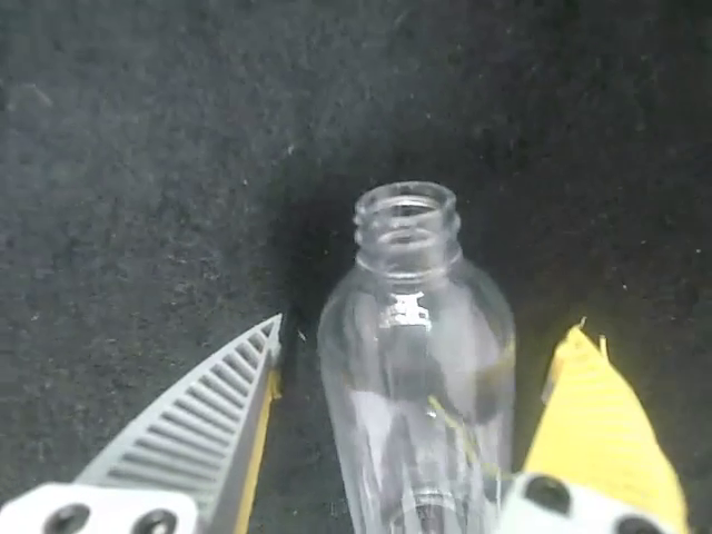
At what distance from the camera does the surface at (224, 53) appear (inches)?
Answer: About 3.8 inches.
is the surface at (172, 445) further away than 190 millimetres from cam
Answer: Nope.
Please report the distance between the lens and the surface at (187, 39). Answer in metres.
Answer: Approximately 0.094 metres.
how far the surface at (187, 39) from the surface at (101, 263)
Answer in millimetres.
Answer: Best guess: 53 millimetres.
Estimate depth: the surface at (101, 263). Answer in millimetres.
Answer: It's roughly 115 millimetres from the lens.
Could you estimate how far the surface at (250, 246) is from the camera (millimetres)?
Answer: The depth is 115 millimetres.
